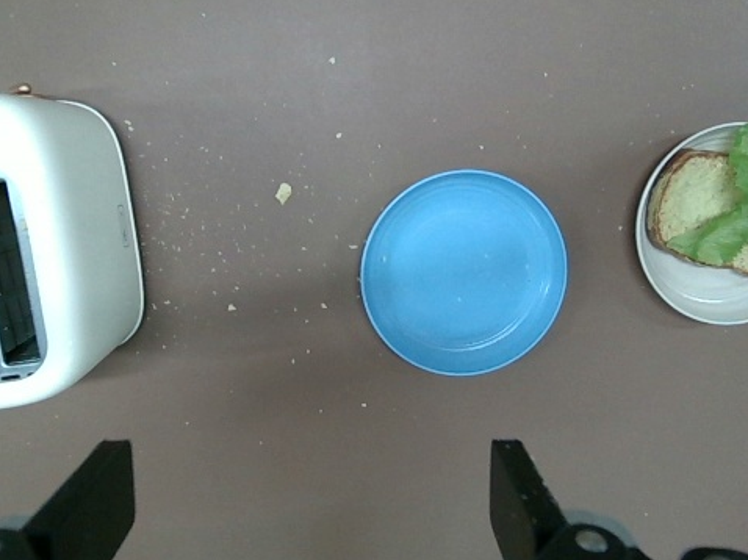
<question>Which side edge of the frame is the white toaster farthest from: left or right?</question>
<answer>right</answer>
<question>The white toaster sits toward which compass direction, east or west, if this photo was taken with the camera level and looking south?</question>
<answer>east</answer>
